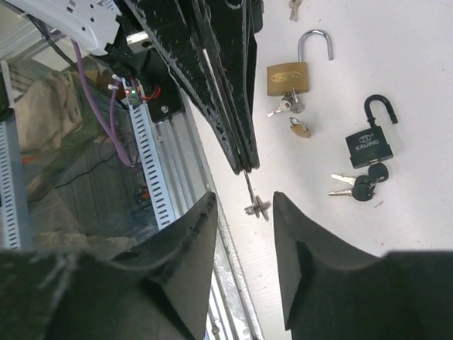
In the camera's view, which direction should the gripper travel to reach the black padlock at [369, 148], left or right? Answer: right
A stop to keep the black padlock from being dragged toward the gripper should go on which side of the black padlock, right or left, in the camera's view? Answer: left
Suppose someone nudged the key at [379, 173] farther from the gripper. In the camera's view, would it shift left or right? Answer: right
